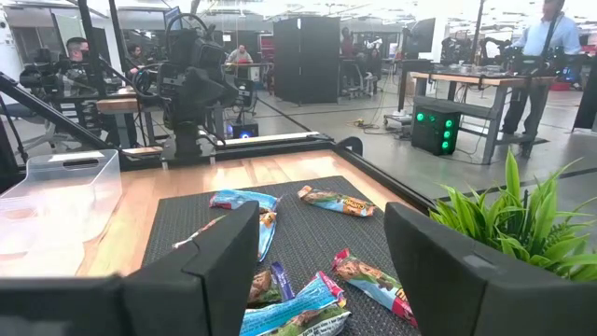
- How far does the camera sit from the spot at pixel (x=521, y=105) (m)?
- 3.20 m
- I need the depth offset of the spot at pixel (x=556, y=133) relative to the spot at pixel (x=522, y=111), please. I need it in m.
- 0.72 m
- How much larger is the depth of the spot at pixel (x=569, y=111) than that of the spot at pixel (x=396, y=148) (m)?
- 1.44 m
